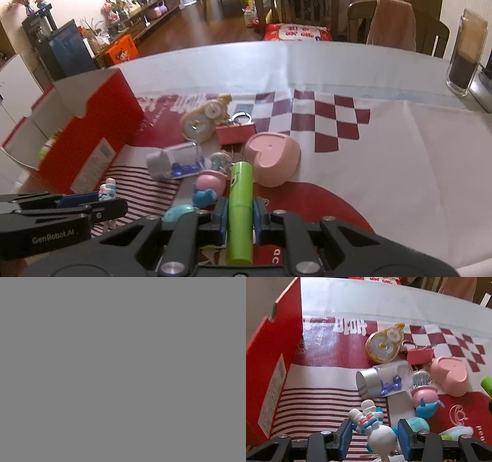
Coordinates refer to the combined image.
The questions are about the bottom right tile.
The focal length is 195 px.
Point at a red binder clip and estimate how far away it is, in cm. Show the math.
Location: (419, 354)
Opposite edges: (414, 365), (419, 345)
Span in pixels = √((419 - 414)² + (365 - 345)²) = 21 px
Actual span ≈ 3.2 cm
Distance = focal length × actual span / span in pixels = 195 × 3.2 / 21 = 29.7 cm
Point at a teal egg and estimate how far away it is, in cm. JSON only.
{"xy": [418, 425], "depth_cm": 21.0}
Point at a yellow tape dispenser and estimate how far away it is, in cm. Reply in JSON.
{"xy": [384, 342], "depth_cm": 29.1}
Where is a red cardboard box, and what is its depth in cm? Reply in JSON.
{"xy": [272, 359], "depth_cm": 18.6}
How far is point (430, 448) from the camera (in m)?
0.086
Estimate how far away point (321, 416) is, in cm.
21.8
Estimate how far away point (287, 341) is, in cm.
23.1
